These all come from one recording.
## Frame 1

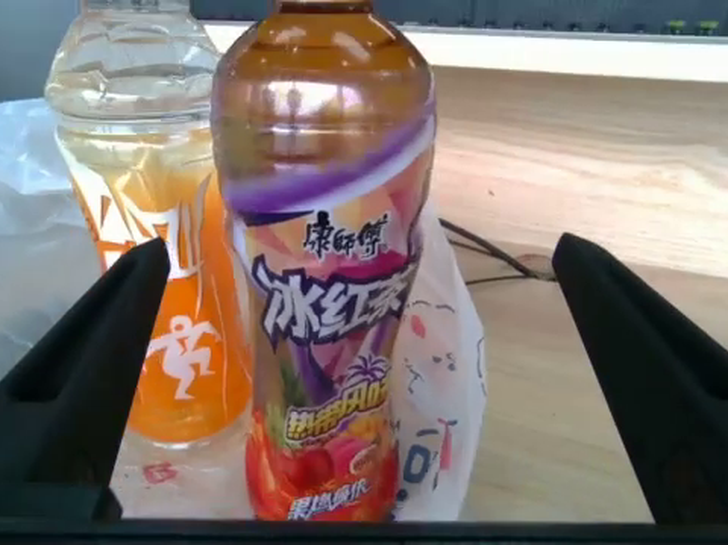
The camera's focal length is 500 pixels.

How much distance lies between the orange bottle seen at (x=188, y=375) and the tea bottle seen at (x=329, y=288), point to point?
10.4 centimeters
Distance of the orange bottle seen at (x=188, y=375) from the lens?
18.7 centimeters from the camera.
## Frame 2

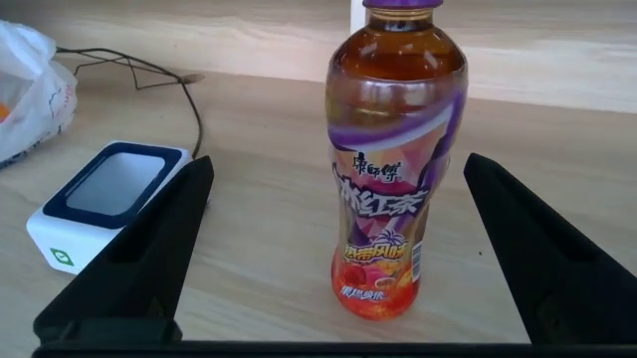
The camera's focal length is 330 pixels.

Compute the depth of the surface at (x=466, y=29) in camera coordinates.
That's 40.3 centimeters.
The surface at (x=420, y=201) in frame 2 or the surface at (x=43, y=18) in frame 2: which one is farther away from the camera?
Farther: the surface at (x=43, y=18) in frame 2
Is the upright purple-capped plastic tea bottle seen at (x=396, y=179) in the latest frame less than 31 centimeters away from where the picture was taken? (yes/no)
yes
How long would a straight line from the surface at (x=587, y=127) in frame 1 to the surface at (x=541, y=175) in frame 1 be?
Around 4.9 centimeters, point to point.
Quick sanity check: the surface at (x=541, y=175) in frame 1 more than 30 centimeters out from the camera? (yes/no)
yes
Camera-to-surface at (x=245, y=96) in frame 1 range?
Estimated at 9.8 centimeters.
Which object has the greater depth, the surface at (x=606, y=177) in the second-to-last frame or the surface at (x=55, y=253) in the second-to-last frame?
The surface at (x=606, y=177) in the second-to-last frame, by depth.
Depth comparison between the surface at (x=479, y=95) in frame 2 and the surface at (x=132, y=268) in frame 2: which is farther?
The surface at (x=479, y=95) in frame 2, it's more distant.
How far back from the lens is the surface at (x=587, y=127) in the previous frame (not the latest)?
Looks like 39.3 centimeters.
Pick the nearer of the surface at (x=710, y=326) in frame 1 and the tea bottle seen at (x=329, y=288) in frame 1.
It's the tea bottle seen at (x=329, y=288) in frame 1.
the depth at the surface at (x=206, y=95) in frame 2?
54.1 centimeters.
